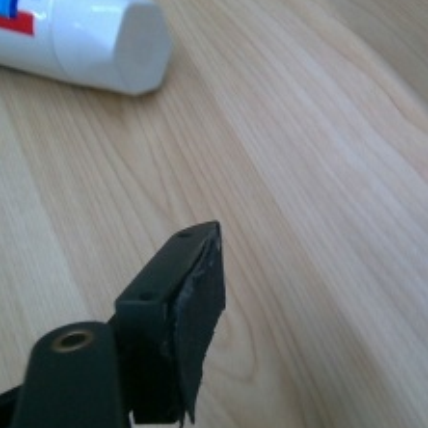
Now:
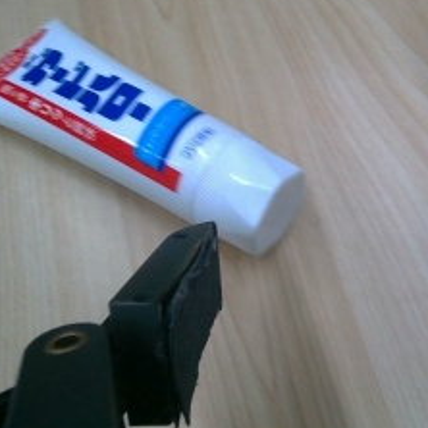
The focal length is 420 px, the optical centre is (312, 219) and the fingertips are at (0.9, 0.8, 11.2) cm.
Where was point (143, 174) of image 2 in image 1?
out of view
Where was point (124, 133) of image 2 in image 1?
out of view
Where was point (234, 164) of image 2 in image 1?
out of view
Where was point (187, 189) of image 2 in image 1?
[43, 29]
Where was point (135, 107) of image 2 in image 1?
out of view
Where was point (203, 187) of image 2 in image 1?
[57, 23]
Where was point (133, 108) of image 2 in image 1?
out of view
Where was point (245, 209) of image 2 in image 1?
[101, 35]
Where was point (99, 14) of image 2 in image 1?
out of view
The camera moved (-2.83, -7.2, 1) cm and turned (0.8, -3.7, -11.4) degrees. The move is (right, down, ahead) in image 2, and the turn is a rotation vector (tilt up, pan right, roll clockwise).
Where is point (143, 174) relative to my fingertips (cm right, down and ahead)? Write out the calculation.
Match in image 1: out of view, so can't triangulate
Depth by eye ≈ 15.0 cm
Right of the camera = (x - centre x) · depth / focal length = (143 - 312) · 15.0 / 420 = -6.0 cm
Down from the camera = (y - centre y) · depth / focal length = (174 - 219) · 15.0 / 420 = -1.6 cm
From the fingertips = (right, down, depth) - fingertips = (-6.0, -1.6, 15.0) - (0.9, 0.8, 11.2) = (-6.9, -2.4, 3.8) cm
Between the fingers? no
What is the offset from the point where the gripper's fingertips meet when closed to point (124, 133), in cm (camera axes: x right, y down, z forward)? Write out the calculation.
Match in image 1: out of view, so can't triangulate
Depth by eye ≈ 15.1 cm
Right of the camera = (x - centre x) · depth / focal length = (124 - 312) · 15.1 / 420 = -6.8 cm
Down from the camera = (y - centre y) · depth / focal length = (133 - 219) · 15.1 / 420 = -3.1 cm
From the fingertips = (right, down, depth) - fingertips = (-6.8, -3.1, 15.1) - (0.9, 0.8, 11.2) = (-7.7, -3.9, 3.9) cm
Between the fingers? no
